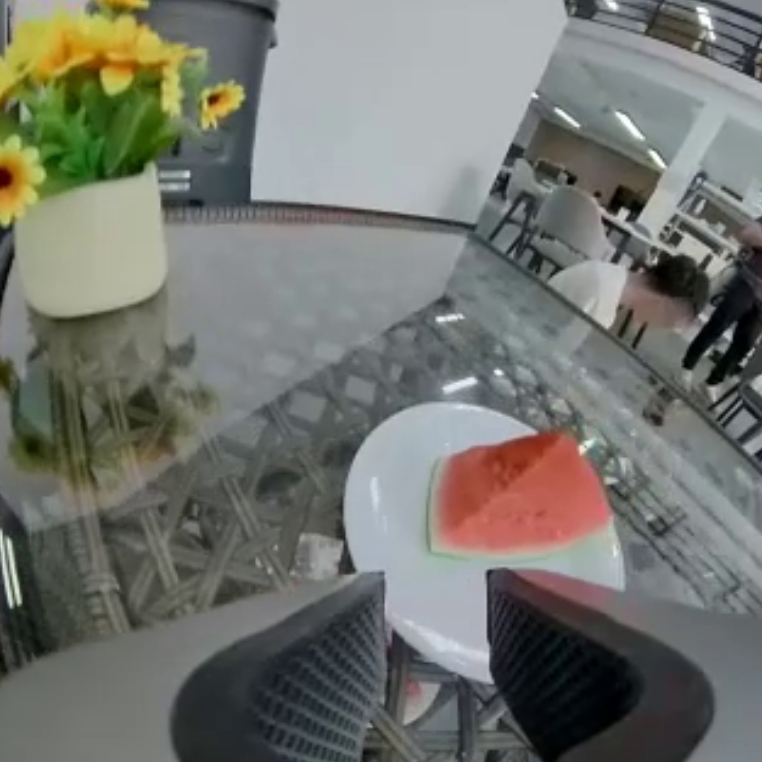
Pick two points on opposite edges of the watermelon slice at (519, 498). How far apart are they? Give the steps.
True span ≈ 7.8 cm
Opposite edges: (429, 520), (597, 481)
Apparent span = √((597 - 429)² + (520 - 481)²) = 172 px
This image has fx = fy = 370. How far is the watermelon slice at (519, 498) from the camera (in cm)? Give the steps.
Distance = focal length · true span / apparent span = 370 · 7.8 / 172 = 16.8 cm
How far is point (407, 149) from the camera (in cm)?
216.7
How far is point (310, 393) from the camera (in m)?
0.215
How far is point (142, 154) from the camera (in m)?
0.161
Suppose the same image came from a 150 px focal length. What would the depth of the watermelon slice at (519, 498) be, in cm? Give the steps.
Distance = focal length · true span / apparent span = 150 · 7.8 / 172 = 6.8 cm
